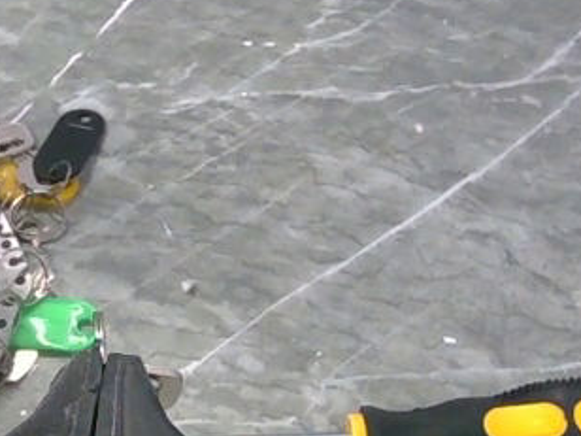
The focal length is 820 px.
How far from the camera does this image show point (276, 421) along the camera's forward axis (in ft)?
0.94

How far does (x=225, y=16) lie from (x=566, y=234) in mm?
193

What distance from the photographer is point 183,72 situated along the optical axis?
0.39 metres

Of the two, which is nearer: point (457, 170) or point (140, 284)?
point (140, 284)

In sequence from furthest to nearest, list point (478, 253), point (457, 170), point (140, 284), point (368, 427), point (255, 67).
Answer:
point (255, 67)
point (457, 170)
point (478, 253)
point (140, 284)
point (368, 427)

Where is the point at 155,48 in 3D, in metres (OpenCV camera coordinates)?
(-0.067, -0.083, 0.403)

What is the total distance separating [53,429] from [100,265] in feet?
0.74

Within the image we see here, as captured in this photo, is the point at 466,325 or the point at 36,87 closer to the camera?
the point at 466,325

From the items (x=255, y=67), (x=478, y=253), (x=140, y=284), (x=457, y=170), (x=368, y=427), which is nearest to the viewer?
(x=368, y=427)

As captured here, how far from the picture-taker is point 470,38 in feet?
1.38

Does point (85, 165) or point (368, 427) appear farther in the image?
point (85, 165)

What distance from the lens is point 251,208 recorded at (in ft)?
1.13

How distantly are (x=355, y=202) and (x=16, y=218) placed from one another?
142 mm

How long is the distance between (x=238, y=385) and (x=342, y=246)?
7.6 centimetres

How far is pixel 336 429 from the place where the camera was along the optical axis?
28.6 centimetres

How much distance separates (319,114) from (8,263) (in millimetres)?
155

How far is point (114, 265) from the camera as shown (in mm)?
321

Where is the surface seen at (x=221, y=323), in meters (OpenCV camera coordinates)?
(-0.026, 0.040, 0.308)

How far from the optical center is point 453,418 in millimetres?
271

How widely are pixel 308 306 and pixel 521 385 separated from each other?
79 millimetres

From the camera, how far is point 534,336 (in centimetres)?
31.8

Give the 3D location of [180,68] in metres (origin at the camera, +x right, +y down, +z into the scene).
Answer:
(-0.054, -0.071, 0.395)

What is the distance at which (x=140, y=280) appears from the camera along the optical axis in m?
0.32
